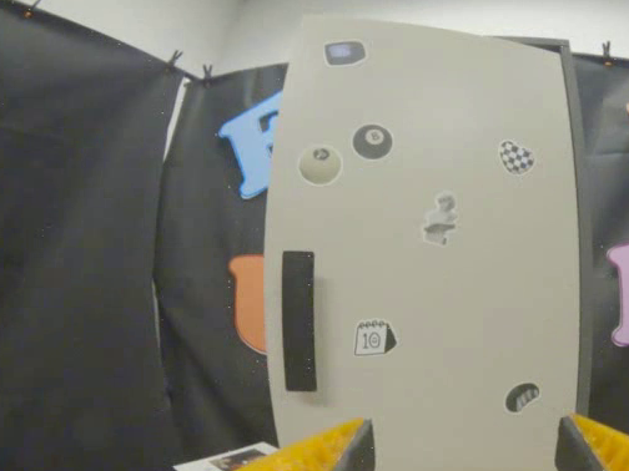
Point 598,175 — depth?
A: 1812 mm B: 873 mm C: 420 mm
B
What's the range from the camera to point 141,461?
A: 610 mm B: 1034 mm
B
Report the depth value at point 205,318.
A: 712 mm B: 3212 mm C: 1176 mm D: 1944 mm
C
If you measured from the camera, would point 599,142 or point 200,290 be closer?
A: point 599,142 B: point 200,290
A
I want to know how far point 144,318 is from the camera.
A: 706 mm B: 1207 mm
B
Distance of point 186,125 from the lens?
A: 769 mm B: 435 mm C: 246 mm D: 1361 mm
D
